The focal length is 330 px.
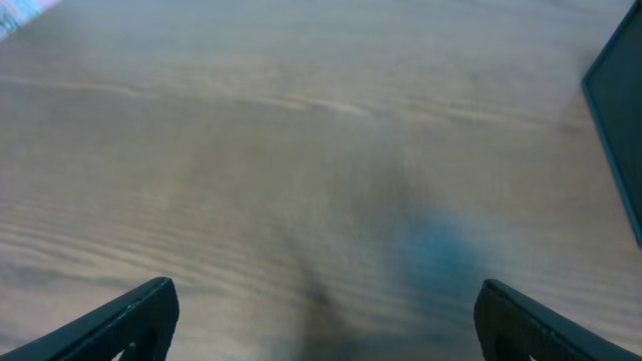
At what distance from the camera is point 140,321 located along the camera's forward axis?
7.8 cm

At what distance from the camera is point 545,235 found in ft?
0.722

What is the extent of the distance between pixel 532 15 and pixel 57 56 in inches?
23.19

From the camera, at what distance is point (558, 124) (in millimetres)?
282

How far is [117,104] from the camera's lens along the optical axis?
13.18 inches

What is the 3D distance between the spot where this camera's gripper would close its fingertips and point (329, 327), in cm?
11.1

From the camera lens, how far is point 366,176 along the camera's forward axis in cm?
25.9

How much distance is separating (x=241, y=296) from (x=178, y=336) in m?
0.042

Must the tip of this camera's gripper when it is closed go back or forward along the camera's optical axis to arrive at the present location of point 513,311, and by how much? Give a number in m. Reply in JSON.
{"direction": "back", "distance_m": 0.018}

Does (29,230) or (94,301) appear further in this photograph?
(29,230)

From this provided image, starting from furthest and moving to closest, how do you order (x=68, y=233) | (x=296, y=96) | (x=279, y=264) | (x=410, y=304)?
(x=296, y=96) → (x=68, y=233) → (x=279, y=264) → (x=410, y=304)

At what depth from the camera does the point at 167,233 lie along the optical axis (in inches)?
9.36

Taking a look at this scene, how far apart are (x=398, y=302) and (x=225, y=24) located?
0.401m

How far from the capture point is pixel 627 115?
244mm

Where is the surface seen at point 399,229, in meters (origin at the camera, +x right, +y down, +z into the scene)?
(0.054, 0.034, 0.229)

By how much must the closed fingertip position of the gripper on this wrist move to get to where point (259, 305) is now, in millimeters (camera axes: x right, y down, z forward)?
(-39, 44, 107)

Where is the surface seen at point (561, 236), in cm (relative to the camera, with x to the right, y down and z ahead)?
(16.1, 3.8, 21.9)

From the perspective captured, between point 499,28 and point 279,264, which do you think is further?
point 499,28

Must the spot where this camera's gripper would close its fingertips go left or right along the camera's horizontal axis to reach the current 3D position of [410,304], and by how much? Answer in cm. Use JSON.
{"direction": "right", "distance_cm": 5.4}

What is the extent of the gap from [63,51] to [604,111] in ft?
1.936

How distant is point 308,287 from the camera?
208 mm

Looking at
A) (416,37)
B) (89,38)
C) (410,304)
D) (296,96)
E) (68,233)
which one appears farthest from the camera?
(89,38)

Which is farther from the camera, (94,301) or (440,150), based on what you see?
(440,150)

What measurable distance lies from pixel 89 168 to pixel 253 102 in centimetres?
15.6

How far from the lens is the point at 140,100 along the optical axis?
1.103 ft

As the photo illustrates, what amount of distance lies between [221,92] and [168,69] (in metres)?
0.085

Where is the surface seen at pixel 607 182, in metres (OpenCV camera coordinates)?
(0.215, 0.001, 0.244)
